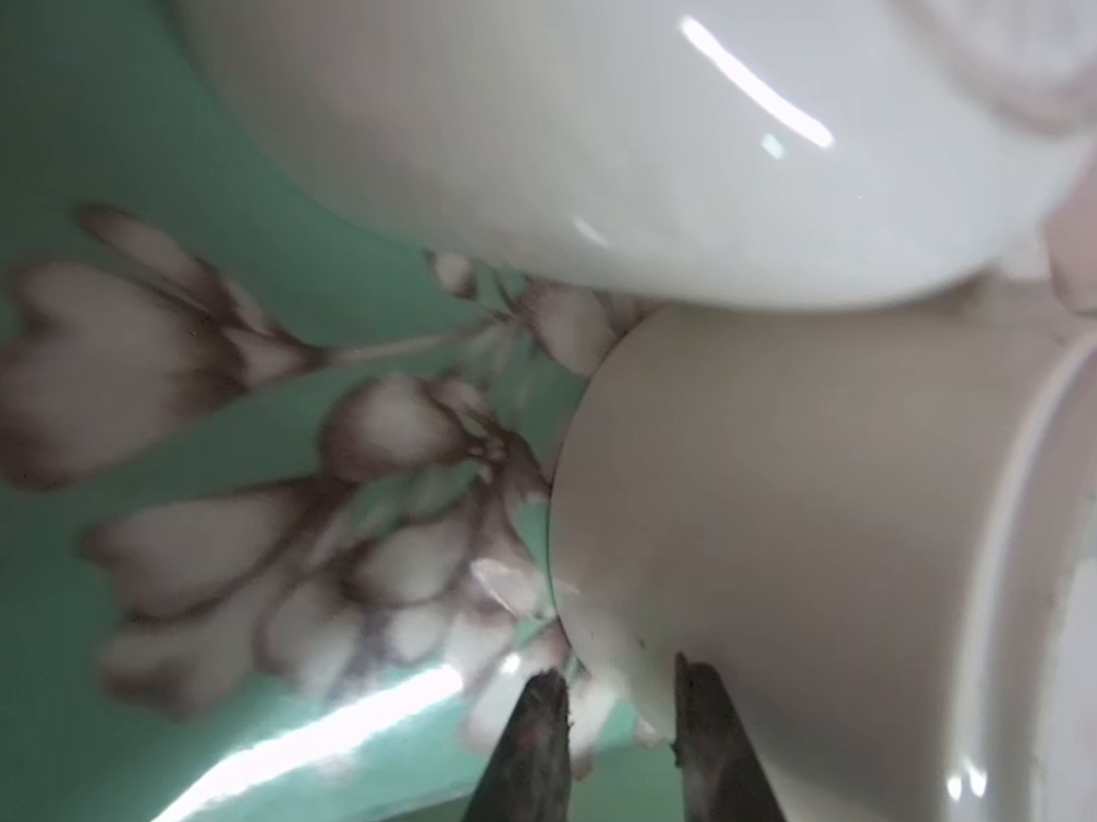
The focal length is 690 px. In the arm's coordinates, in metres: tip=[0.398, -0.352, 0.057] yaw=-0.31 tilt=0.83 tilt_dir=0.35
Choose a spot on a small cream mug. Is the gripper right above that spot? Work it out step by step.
Small cream mug: pixel (880, 589)
Spot straight below the gripper: (480, 629)
Error right in the picture ≈ 0.013 m
Error up in the picture ≈ 0.022 m
Picture right, in the arm's axes = (cos(yaw), sin(yaw)) = (cos(-0.31), sin(-0.31)) = (0.952, -0.305)
Picture up, in the arm's axes = (-sin(yaw), cos(yaw)) = (0.305, 0.952)
Move = error right · picture right + error up · picture up = 0.013 · (0.952, -0.305) + 0.022 · (0.305, 0.952) = (0.019, 0.017) m
Target = tip + move = (0.398, -0.352) + (0.019, 0.017) = (0.417, -0.335) m
Length of the move = √(0.019² + 0.017²) = 0.025 m
Lined up (within 0.02 m)? 0.025 ≥ 0.02, so no
